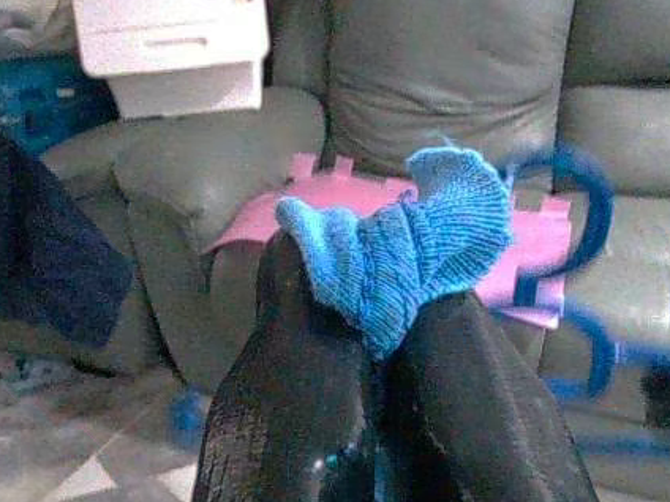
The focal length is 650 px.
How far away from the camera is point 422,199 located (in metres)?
0.081

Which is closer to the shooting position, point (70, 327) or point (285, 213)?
point (285, 213)

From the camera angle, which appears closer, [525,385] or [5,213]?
[525,385]

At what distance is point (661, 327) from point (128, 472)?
0.915 meters

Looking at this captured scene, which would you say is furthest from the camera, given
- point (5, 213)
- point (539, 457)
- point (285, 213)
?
point (5, 213)

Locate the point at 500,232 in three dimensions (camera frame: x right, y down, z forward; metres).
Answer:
(0.020, -0.002, 0.077)

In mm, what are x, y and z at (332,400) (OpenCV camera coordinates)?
(0, 15, 63)

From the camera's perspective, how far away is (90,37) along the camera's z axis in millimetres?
1205

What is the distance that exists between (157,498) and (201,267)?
0.408 meters

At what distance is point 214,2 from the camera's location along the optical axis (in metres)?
1.190

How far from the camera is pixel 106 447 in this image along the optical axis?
1215mm

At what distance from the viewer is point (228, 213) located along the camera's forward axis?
110.8 cm

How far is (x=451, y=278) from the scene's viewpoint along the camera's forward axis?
0.075 m

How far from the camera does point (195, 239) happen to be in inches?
42.87

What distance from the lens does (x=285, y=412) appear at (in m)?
0.062

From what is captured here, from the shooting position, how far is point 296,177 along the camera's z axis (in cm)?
135.0

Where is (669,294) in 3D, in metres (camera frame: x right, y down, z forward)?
(0.489, 0.063, 0.954)

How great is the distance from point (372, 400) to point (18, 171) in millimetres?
891

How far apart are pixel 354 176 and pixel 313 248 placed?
127.5 centimetres

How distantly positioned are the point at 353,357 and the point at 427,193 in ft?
0.082

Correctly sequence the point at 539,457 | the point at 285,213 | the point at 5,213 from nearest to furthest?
the point at 539,457 → the point at 285,213 → the point at 5,213

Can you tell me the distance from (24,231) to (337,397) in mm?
899
